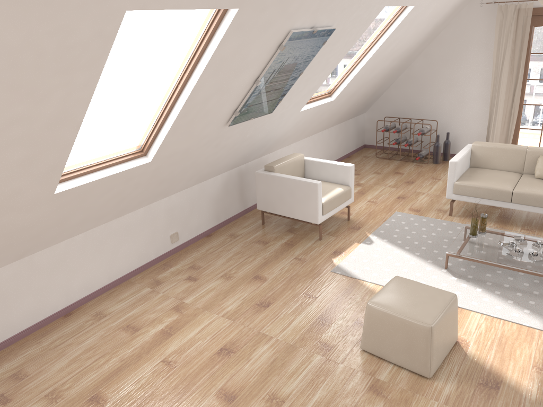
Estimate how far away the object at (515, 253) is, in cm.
396.5
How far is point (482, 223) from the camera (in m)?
4.310
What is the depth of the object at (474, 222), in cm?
426.4
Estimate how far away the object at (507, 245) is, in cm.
411.4
